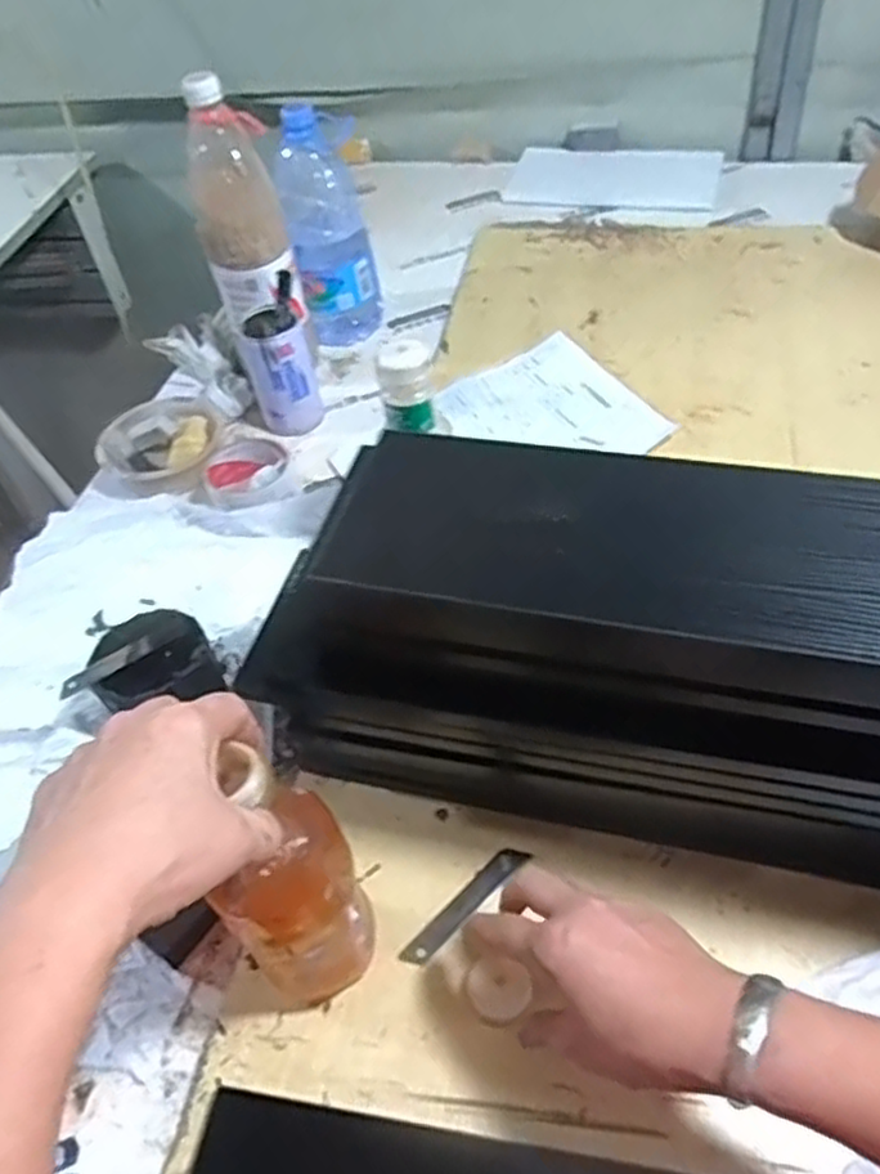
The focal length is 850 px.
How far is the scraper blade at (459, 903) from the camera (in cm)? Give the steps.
Edge pixels: (406, 963), (519, 851)
Physical size ~ 10.2 cm
Apparent size = sqrt((519 - 406)**2 + (963 - 851)**2) = 159 px
Depth = focal length * physical size / apparent size = 850 * 10.2 / 159 = 54.5 cm
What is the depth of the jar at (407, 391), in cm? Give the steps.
Edge pixels: (400, 337), (419, 433)
Physical size ~ 7.1 cm
Apparent size = sqrt((419 - 400)**2 + (433 - 337)**2) = 98 px
Depth = focal length * physical size / apparent size = 850 * 7.1 / 98 = 61.6 cm
